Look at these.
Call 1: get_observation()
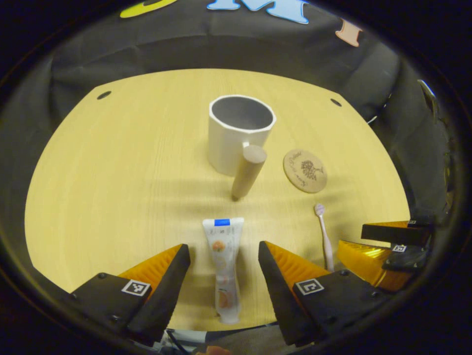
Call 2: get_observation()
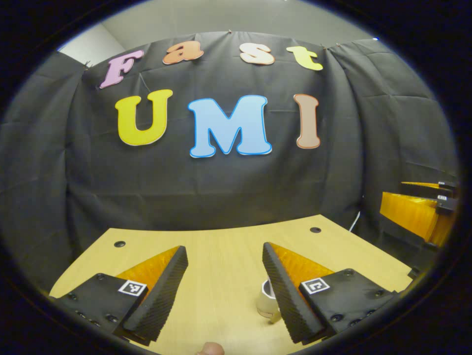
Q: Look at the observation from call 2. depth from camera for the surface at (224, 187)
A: ~0.689 m
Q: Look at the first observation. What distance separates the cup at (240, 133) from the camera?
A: ~0.163 m
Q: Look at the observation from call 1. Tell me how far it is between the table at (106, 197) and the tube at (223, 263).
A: ~0.210 m
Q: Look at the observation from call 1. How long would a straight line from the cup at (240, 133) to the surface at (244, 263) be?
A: ~0.185 m
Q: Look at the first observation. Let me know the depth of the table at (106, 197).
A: ~0.187 m
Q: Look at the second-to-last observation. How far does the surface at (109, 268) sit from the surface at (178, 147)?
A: ~0.255 m
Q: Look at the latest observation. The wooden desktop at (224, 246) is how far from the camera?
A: ~0.576 m
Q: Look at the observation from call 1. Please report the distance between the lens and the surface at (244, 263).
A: ~0.182 m
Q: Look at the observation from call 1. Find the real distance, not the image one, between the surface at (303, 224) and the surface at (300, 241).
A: ~0.033 m
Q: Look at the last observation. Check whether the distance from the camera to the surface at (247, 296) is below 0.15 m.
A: no
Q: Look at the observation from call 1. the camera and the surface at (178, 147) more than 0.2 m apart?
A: yes
